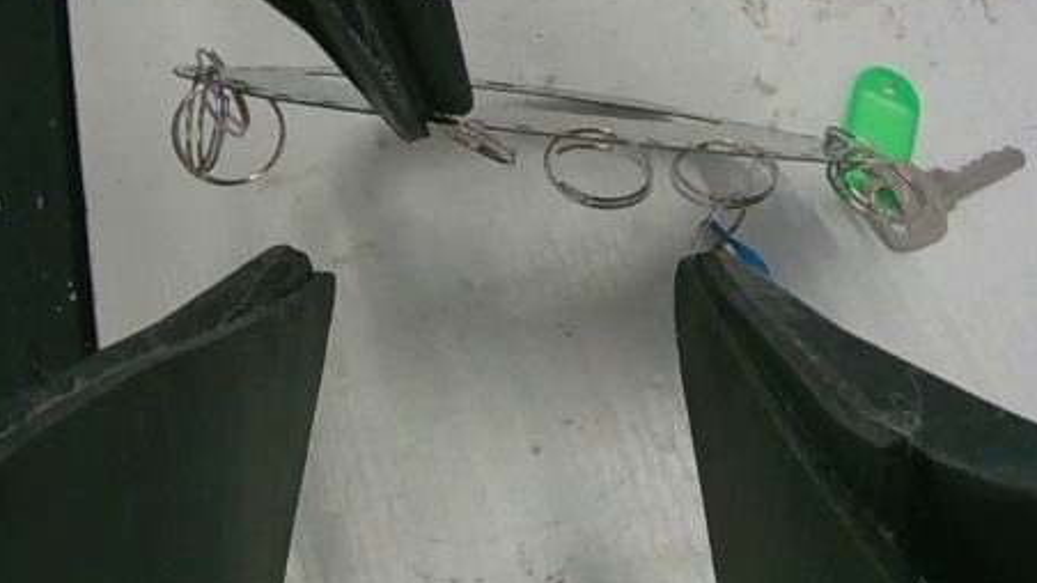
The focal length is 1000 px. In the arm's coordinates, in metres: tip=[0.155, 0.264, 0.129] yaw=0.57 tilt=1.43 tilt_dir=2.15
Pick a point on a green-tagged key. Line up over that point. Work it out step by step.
Green-tagged key: at (879, 118)
Spot straight below the gripper: (543, 485)
Offset right in the picture ≈ 0.105 m
Offset up in the picture ≈ 0.107 m
Picture right, in the arm's axes = (cos(yaw), sin(yaw)) = (cos(0.57), sin(0.57)) = (0.842, 0.540)
Picture up, in the arm's axes = (-sin(yaw), cos(yaw)) = (-0.540, 0.842)
Move = offset right × picture right + offset up × picture up = 0.105 × (0.842, 0.540) + 0.107 × (-0.540, 0.842) = (0.031, 0.147) m
New position = tip + move = (0.155, 0.264) + (0.031, 0.147) = (0.186, 0.411) m
Length of the move = √(0.031² + 0.147²) = 0.150 m
Already lined up (within 0.02 m)? 0.150 ≥ 0.02, so no
